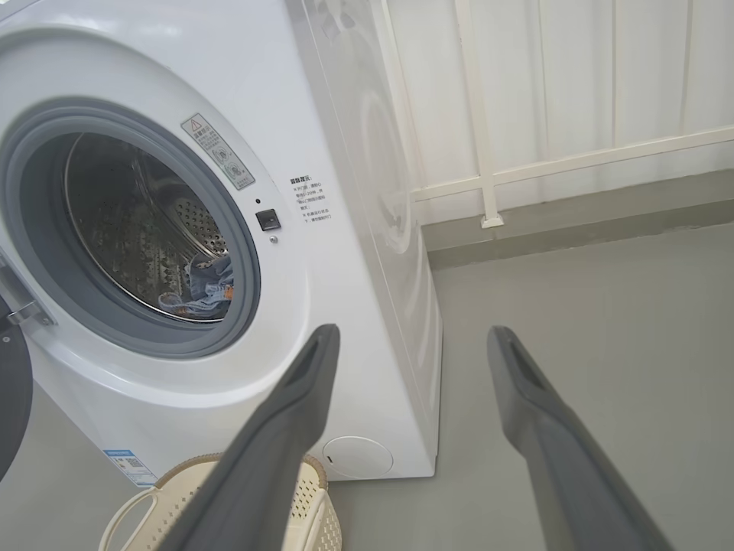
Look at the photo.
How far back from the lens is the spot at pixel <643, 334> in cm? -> 73.4 centimeters
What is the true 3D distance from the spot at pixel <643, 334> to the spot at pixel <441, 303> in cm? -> 51.2 centimeters
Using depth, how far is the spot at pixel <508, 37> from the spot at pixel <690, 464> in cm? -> 118.3 centimeters
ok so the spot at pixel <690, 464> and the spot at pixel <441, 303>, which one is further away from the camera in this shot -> The spot at pixel <441, 303>
